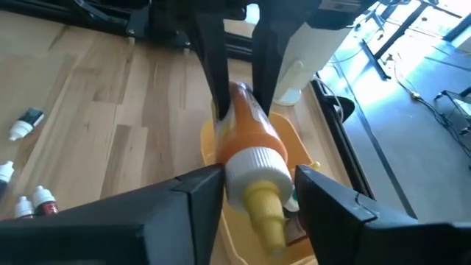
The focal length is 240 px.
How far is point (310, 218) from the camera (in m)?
0.088
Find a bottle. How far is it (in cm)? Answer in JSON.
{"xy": [45, 205], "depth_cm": 25.5}
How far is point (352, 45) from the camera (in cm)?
296.6
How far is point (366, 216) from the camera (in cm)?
6.1
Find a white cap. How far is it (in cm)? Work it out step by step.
Location: (7, 169)
Edges: (6, 162), (6, 182)
Apparent size = 182 - 162 = 20 px
Physical size ≈ 2.2 cm
Distance = focal length * physical size / apparent size = 240 * 2.2 / 20 = 26.4 cm
